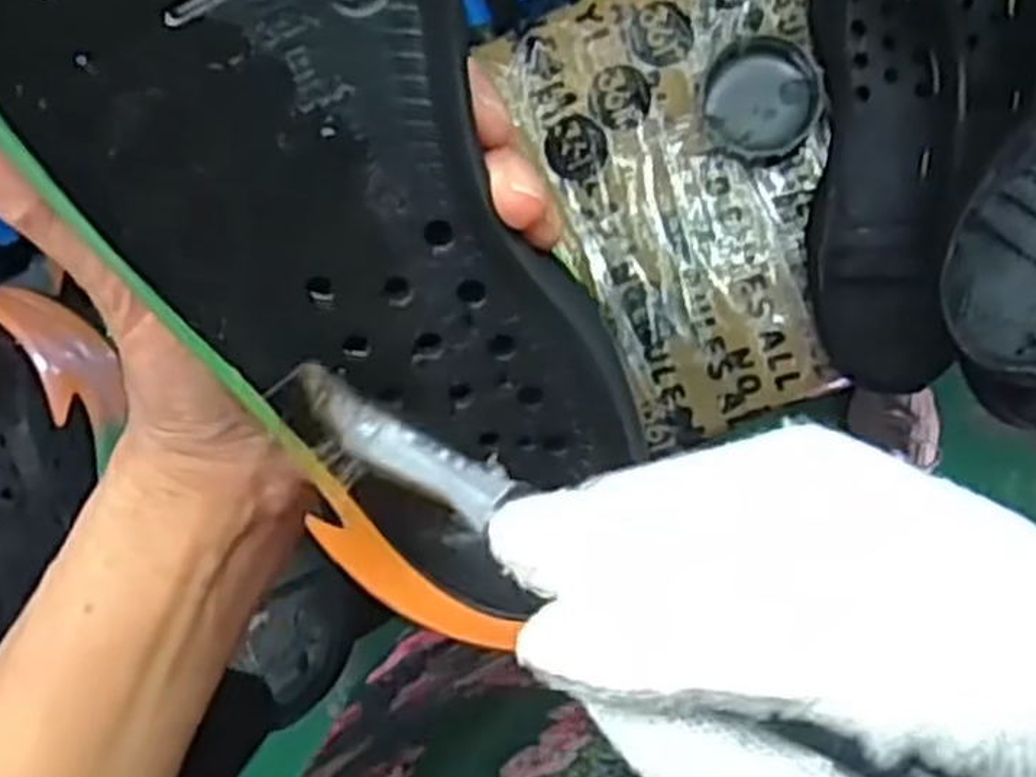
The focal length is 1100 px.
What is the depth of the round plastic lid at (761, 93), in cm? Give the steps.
Edge pixels: (761, 37), (761, 165)
Actual size ≈ 6.6 cm
Apparent size = 165 - 37 = 128 px
Depth = focal length · actual size / apparent size = 1100 · 6.6 / 128 = 56.7 cm
